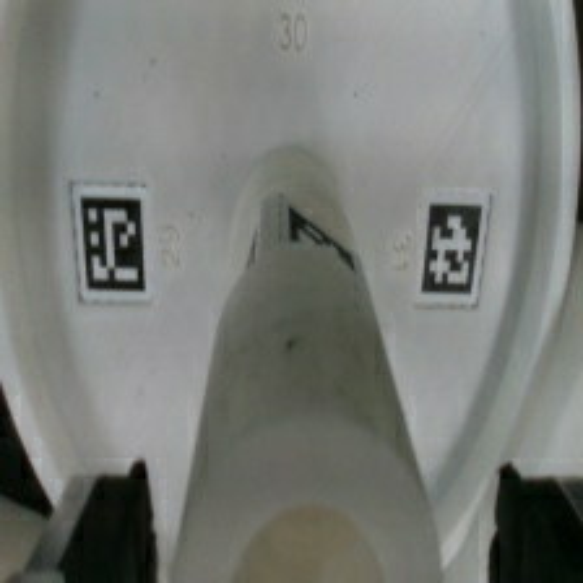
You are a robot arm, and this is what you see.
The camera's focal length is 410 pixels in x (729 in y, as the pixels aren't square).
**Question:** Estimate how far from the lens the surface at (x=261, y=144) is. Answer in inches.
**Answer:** 5.6 inches.

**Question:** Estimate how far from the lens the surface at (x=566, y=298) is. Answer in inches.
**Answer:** 6.1 inches.

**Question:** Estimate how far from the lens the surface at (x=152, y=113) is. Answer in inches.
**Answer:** 5.4 inches.

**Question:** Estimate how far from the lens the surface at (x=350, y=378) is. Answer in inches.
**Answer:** 2.5 inches.

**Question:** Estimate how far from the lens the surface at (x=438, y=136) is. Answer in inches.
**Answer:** 5.7 inches.

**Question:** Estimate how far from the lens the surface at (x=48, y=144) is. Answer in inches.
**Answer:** 5.3 inches.

